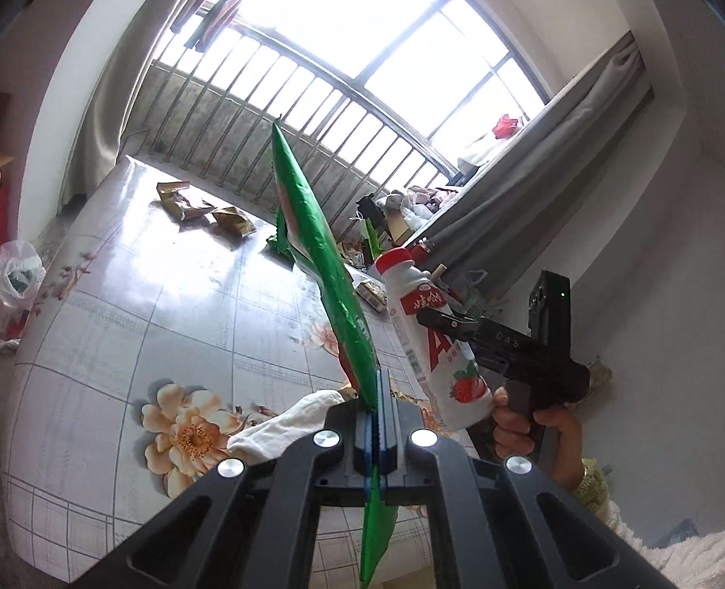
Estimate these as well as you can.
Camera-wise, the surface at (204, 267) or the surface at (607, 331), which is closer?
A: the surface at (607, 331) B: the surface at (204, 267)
B: the surface at (204, 267)
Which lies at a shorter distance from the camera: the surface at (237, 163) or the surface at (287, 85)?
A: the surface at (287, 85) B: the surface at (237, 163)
A: the surface at (287, 85)
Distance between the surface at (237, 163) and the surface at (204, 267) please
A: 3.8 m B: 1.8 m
B: 1.8 m
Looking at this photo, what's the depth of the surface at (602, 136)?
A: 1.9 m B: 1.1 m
B: 1.1 m
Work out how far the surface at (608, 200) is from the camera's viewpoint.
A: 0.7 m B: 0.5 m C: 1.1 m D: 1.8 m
C: 1.1 m
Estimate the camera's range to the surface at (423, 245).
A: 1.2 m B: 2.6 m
A: 1.2 m
